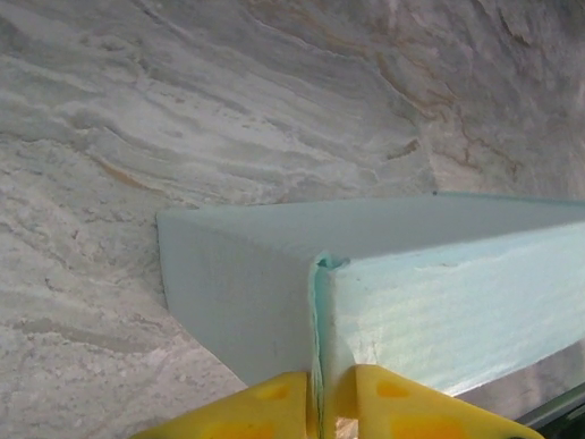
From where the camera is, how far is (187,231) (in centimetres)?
14.0

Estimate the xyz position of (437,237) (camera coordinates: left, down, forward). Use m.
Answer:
(-0.037, 0.005, 0.110)

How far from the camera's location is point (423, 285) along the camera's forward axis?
0.10 metres

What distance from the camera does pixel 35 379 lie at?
15.3 cm

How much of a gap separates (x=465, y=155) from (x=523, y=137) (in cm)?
6.2

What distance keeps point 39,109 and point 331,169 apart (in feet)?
0.38

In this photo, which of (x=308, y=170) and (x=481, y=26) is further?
(x=481, y=26)

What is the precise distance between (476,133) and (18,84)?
22.7cm

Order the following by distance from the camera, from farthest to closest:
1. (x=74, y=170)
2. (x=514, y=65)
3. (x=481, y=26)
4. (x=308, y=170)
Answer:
(x=514, y=65)
(x=481, y=26)
(x=308, y=170)
(x=74, y=170)

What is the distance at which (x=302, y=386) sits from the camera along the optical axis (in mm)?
80

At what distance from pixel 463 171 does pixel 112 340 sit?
0.666 feet

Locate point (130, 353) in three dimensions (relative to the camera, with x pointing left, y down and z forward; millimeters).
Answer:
(60, 50, 168)

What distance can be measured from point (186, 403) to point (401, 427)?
5.34 inches

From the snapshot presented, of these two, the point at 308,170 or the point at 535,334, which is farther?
the point at 308,170

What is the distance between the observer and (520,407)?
0.33m

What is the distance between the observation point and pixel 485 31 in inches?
9.99

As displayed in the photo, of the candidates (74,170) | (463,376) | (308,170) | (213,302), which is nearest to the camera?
(463,376)

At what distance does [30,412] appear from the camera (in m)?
0.15

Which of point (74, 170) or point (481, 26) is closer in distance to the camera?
point (74, 170)

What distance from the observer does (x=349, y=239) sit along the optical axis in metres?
0.11

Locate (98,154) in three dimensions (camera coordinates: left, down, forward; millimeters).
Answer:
(66, -22, 155)

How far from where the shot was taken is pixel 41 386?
0.504 ft

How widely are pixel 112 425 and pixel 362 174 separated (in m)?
0.15
